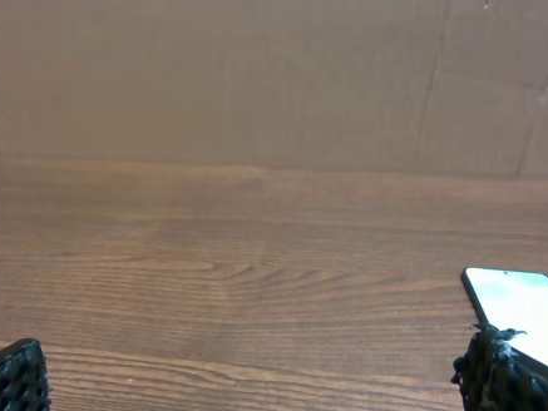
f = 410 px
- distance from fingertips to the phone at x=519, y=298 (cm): 34.5
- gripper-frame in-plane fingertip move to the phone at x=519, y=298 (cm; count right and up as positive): [23.6, -14.2]
